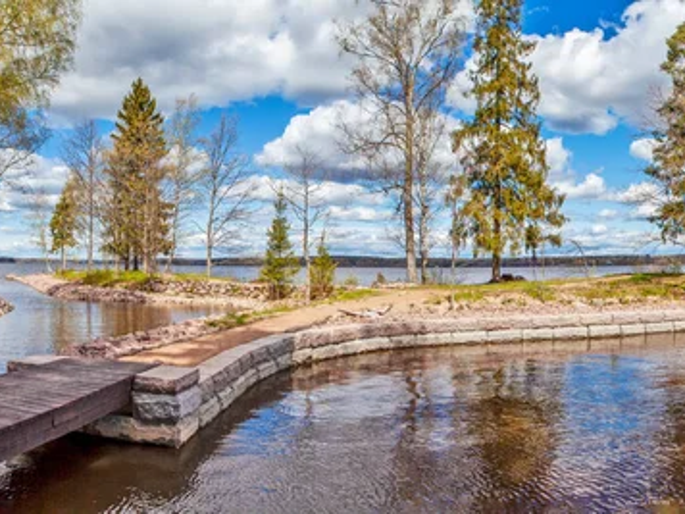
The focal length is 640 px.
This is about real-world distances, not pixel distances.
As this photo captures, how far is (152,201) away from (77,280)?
8.61m

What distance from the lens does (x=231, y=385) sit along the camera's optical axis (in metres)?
8.76

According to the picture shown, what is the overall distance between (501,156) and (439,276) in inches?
220

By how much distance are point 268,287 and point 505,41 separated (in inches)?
545

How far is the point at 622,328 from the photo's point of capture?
610 inches

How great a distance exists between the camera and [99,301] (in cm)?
2974

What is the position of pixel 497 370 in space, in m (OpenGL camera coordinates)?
(2.77, -2.03, -11.24)

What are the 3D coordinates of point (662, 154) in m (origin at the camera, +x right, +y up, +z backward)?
(11.52, 3.66, -22.13)

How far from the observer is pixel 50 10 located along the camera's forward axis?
67.3 feet

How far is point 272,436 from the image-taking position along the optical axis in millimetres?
7359

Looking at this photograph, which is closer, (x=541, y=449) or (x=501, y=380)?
(x=541, y=449)

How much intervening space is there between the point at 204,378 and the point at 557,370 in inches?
253

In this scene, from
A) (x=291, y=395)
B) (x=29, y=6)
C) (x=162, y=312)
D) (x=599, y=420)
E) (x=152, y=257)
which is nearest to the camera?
(x=599, y=420)

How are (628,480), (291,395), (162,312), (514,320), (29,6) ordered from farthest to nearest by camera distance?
(162,312), (29,6), (514,320), (291,395), (628,480)

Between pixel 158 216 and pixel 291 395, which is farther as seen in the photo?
pixel 158 216

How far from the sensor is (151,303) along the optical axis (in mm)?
28313

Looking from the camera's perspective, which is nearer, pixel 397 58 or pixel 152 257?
pixel 397 58

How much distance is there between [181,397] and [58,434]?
4.17 ft

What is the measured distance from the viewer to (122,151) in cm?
3591

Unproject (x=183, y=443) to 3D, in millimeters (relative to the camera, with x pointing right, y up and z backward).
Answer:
(-1661, -1975, -6951)

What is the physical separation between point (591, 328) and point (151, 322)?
12.8 m

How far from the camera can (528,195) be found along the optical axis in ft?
80.5

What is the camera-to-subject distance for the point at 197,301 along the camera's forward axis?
28.6m
